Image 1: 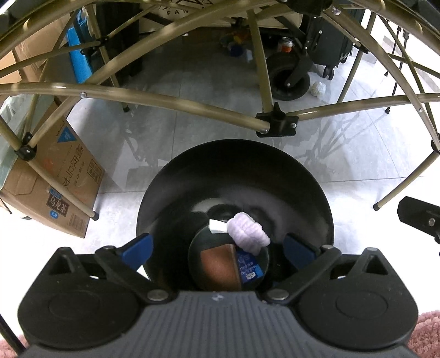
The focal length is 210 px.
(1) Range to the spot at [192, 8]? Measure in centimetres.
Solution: 37.3
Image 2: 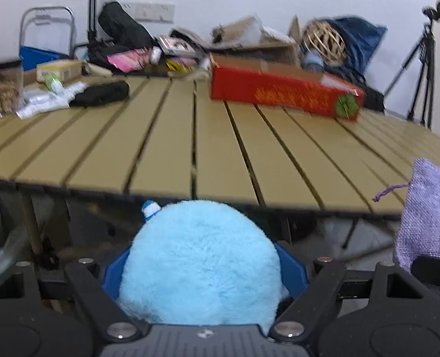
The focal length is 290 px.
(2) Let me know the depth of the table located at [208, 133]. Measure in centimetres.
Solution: 38.3
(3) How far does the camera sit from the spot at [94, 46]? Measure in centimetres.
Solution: 85.7
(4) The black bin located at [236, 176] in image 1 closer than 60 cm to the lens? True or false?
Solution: True
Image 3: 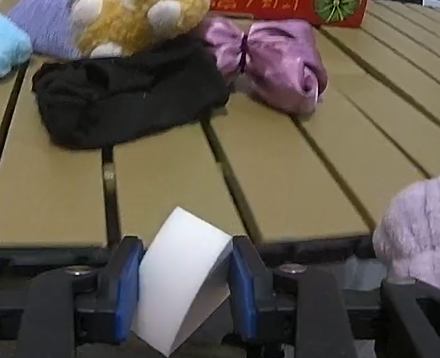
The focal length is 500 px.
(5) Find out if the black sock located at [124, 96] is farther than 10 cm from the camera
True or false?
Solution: True
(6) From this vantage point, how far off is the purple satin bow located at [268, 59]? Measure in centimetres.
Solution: 31.4
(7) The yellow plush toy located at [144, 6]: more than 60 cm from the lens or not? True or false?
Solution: False
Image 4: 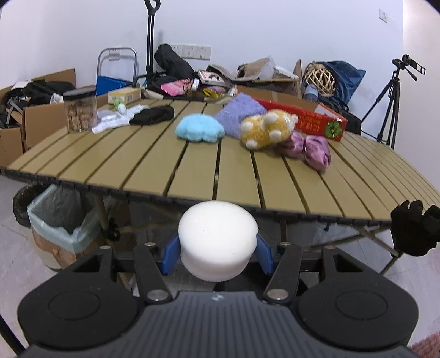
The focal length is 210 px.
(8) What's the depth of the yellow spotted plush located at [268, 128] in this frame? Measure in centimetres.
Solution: 33.2
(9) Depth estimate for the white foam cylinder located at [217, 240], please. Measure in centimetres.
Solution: 12.6
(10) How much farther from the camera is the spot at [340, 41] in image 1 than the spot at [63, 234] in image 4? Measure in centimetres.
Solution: 25.9
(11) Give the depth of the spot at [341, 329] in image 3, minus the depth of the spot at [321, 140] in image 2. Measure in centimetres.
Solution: -35.4
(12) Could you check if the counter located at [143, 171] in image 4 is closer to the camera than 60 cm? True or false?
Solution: True
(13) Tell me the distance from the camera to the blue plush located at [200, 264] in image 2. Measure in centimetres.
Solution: 11.4
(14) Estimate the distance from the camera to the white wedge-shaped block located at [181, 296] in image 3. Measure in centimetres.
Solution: 13.7
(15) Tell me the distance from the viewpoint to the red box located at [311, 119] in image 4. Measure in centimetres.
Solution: 50.4
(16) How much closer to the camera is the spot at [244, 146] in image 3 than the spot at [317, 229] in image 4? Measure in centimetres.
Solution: 64.6
